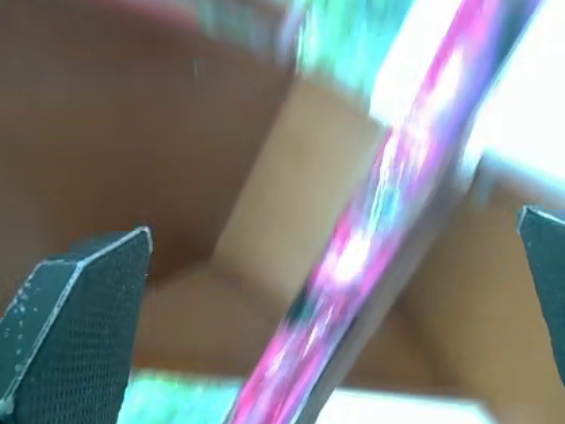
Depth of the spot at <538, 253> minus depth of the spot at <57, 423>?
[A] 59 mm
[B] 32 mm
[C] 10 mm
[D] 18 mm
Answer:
B
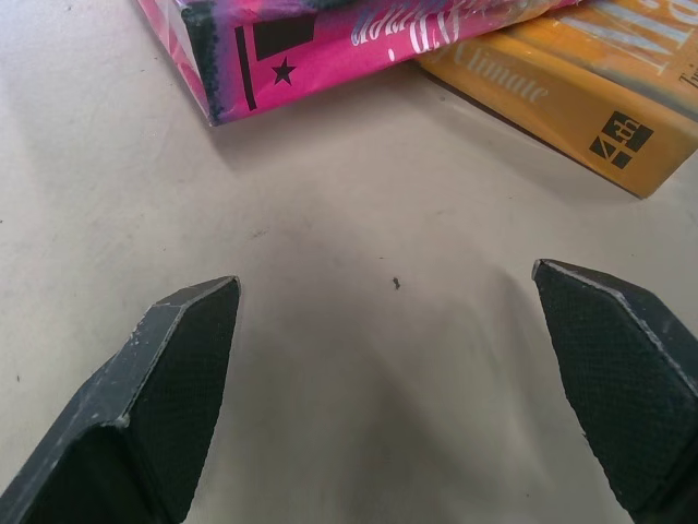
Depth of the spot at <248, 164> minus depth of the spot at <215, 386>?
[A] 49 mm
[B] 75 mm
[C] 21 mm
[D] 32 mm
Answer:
A
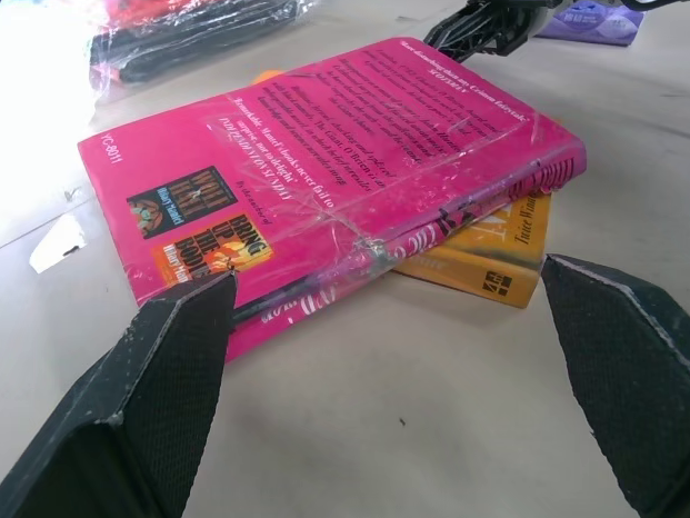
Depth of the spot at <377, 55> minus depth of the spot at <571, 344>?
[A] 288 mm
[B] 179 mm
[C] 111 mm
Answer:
B
